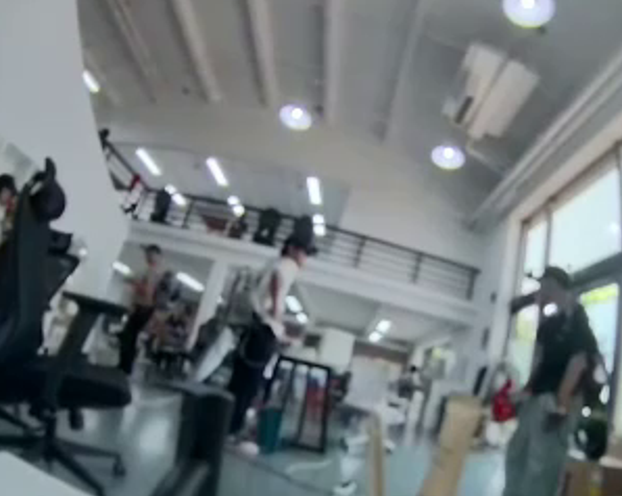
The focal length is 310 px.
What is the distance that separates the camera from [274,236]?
663.8cm

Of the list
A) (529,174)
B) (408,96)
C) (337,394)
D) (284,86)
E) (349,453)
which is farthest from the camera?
(284,86)

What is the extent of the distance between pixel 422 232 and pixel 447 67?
3.11m

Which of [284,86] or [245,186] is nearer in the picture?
[284,86]

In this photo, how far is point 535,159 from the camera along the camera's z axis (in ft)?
13.89

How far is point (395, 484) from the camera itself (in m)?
1.66

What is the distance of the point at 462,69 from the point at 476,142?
60.23 inches

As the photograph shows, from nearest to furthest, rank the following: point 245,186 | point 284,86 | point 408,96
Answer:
point 408,96
point 284,86
point 245,186

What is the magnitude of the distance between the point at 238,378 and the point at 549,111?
5.76m

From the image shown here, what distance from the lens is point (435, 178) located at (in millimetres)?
6681

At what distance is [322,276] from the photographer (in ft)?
19.75

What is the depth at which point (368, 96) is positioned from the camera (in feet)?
20.40

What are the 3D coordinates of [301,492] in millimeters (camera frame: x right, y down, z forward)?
(-128, 1254, 1350)

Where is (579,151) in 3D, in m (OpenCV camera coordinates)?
(3.445, -1.614, 3.403)

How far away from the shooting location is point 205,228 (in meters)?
7.05

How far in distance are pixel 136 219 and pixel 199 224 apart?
1.28 meters

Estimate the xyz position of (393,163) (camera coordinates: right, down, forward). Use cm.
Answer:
(169.0, -188.0, 685.0)

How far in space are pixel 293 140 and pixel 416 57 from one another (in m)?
3.06

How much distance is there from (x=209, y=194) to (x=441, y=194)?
5.59m

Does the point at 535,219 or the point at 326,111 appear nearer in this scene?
the point at 535,219

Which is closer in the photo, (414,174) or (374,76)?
(374,76)

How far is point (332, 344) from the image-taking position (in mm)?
2346

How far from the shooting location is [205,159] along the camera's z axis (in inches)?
307.37
